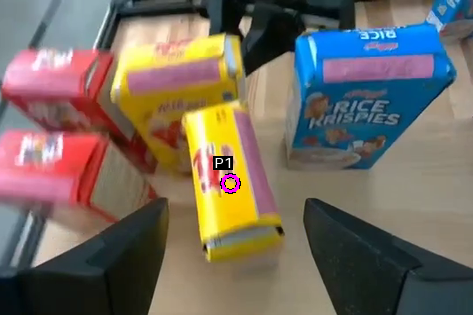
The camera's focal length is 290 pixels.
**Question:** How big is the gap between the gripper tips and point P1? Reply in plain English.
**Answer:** The straight-line distance between the gripper tips and point P1 is 2.6 centimetres.

